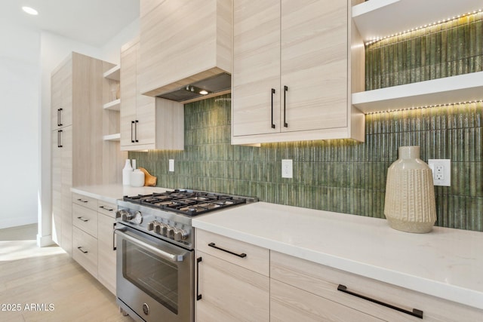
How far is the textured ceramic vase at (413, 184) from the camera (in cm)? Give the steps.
Edge pixels: (411, 145), (411, 232)
True size ≈ 38.6 cm
Apparent size = 232 - 145 = 87 px
Focal length ≈ 240 px
Distance = focal length · true size / apparent size = 240 · 38.6 / 87 = 106.5 cm
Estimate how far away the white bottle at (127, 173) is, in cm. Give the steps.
Edge pixels: (129, 159), (124, 185)
True size ≈ 33.5 cm
Apparent size = √((129 - 124)² + (185 - 159)²) = 26 px
Distance = focal length · true size / apparent size = 240 · 33.5 / 26 = 309.2 cm
